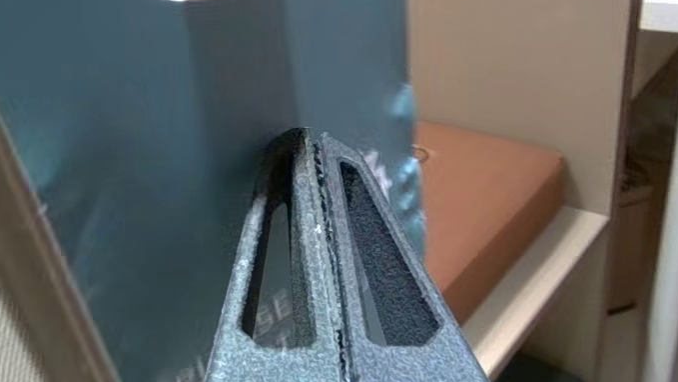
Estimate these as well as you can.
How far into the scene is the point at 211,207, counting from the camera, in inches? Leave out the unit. 4.9
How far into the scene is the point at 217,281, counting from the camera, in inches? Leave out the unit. 5.1
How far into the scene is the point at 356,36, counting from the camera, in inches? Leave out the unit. 5.4
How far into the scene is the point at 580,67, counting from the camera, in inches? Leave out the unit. 32.5
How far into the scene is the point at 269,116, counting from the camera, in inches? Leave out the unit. 5.0
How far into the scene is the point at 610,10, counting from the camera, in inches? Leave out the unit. 30.2
